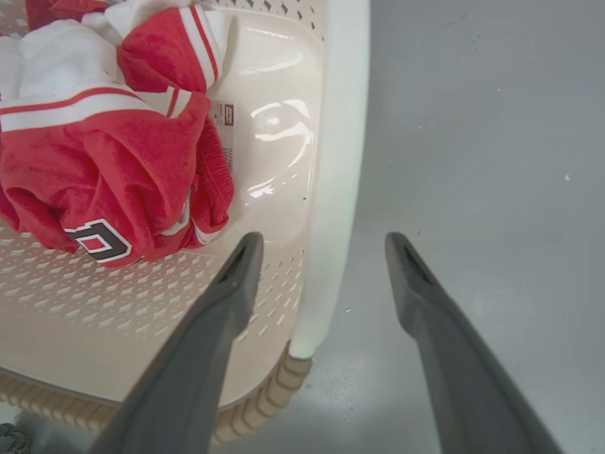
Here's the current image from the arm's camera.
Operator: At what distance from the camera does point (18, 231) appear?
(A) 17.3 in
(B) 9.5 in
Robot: (B) 9.5 in
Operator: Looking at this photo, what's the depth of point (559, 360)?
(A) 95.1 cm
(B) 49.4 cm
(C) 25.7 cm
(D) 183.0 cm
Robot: (C) 25.7 cm
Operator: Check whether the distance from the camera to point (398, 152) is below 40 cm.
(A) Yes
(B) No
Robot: (A) Yes
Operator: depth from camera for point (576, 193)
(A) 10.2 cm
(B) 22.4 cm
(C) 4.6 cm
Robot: (B) 22.4 cm
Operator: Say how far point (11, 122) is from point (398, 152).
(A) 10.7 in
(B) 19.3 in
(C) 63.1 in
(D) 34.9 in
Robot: (A) 10.7 in
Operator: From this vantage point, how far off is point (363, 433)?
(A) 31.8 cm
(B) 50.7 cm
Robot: (A) 31.8 cm
